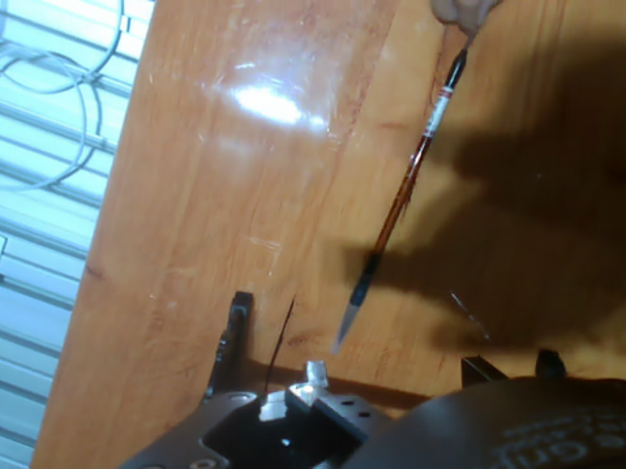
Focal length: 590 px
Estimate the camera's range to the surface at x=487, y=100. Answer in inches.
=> 16.9 inches
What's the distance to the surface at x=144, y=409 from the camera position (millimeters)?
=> 494 millimeters
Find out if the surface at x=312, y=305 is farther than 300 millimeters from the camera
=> yes
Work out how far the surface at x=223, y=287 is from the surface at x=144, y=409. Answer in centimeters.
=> 13.0 centimeters
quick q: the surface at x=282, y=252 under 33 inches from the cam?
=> yes
